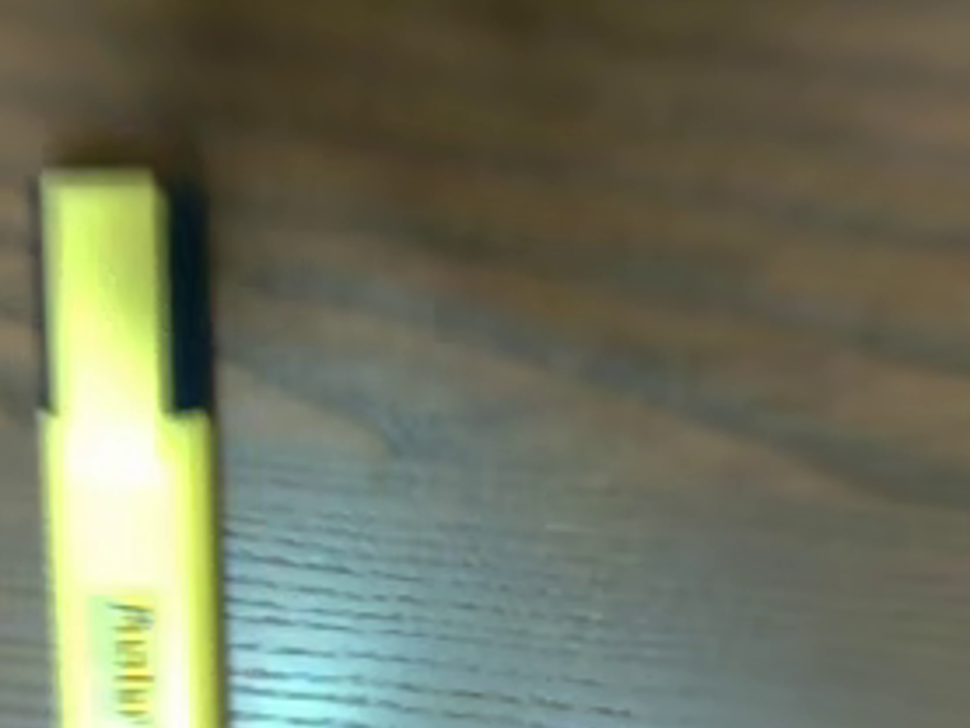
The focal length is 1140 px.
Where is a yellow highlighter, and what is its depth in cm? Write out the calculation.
Pixel: (124, 232)
Endpoints: (49, 539), (217, 533)
Apparent size = √((217 - 49)² + (539 - 533)²) = 168 px
Actual size ≈ 2.5 cm
Distance from the camera = focal length × actual size / apparent size = 1140 × 2.5 / 168 = 17.0 cm
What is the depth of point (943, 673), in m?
0.184
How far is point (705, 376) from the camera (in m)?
0.174
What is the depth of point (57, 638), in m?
0.195
